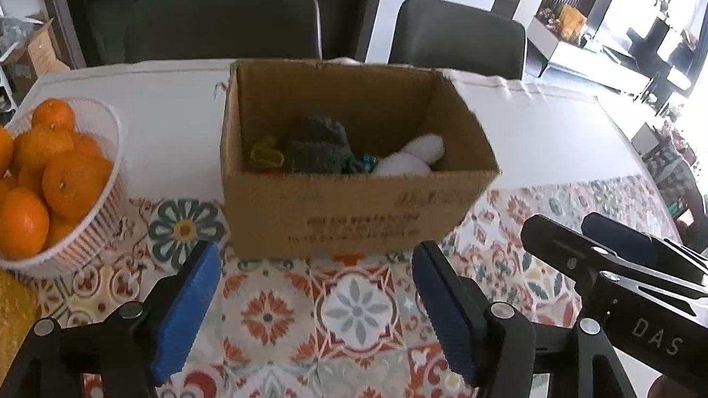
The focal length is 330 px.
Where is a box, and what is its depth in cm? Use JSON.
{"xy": [291, 216], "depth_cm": 26.4}
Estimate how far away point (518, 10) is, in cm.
233.5
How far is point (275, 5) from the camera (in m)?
0.528
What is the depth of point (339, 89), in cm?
34.7
